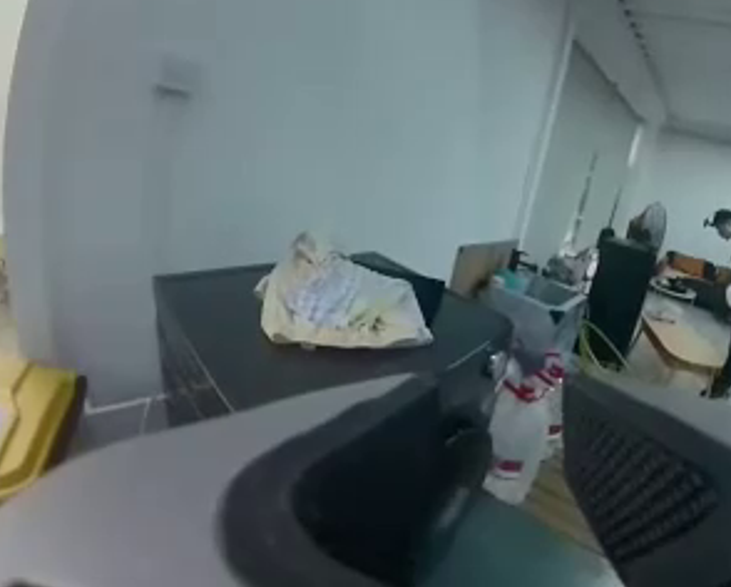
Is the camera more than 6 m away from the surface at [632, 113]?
No
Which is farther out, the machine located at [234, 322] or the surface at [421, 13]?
The surface at [421, 13]
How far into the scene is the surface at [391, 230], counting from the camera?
Roughly 1.51 m
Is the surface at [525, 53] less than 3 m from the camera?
Yes
